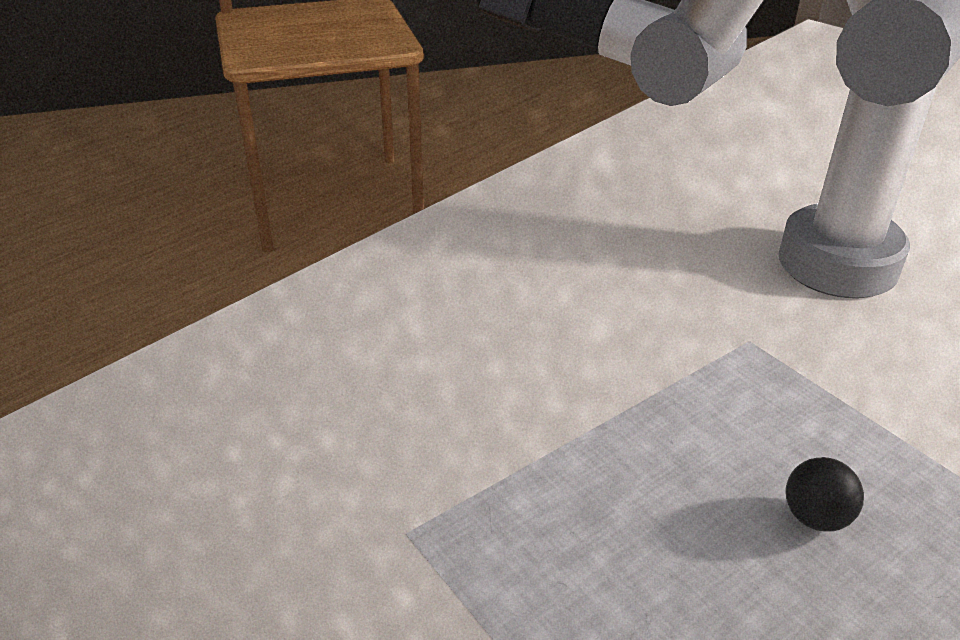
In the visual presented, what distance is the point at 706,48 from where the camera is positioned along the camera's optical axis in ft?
2.213

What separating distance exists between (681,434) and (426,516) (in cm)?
16.8

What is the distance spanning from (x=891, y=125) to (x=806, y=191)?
19.9 cm

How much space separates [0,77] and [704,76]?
8.636 feet

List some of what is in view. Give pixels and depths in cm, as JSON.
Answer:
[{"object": "ball", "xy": [824, 494], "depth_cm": 45.7}]

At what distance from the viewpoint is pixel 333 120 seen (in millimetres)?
2722

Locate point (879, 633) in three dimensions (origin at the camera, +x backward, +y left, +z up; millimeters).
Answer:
(-430, -197, -155)

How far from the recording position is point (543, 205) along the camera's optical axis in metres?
0.761

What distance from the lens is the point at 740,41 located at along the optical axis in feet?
2.352

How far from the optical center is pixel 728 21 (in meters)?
0.656

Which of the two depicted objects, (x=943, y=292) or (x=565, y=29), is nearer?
(x=943, y=292)

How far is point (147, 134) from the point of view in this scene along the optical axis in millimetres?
2637

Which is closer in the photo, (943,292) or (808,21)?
(943,292)

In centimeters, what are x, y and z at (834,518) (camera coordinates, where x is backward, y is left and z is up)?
(-45.8, -18.6, -10.4)

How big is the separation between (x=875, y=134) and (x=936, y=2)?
0.297ft

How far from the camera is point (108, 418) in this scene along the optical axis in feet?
1.796

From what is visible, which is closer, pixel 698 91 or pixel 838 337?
pixel 838 337

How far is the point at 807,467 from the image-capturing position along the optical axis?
1.541 ft
